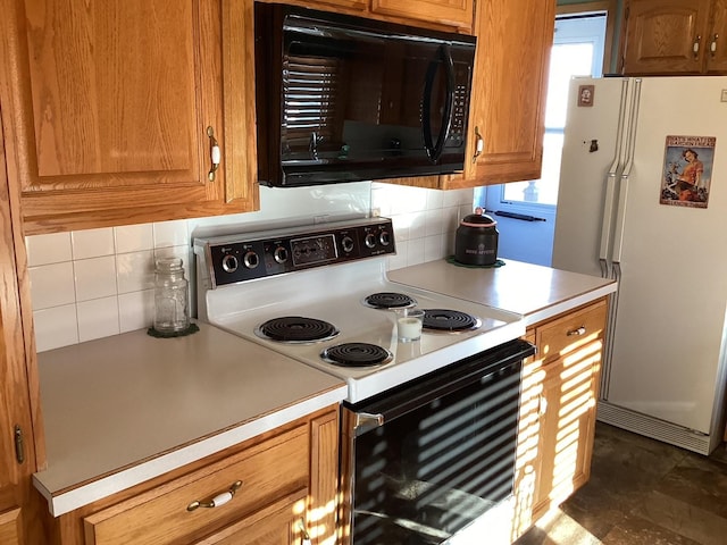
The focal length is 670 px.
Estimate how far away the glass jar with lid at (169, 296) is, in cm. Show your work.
Endpoints: (171, 256), (171, 335)
Physical size ≈ 21.2 cm
Size in the image = 335 − 256 = 79 px
Depth = focal length × physical size ÷ size in the image = 670 × 21.2 ÷ 79 = 179.8 cm
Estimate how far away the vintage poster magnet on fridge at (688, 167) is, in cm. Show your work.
Endpoints: (691, 136), (683, 206)
Physical size ≈ 30.7 cm
Size in the image = √((691 − 683)² + (206 − 136)²) = 70 px
Depth = focal length × physical size ÷ size in the image = 670 × 30.7 ÷ 70 = 293.8 cm
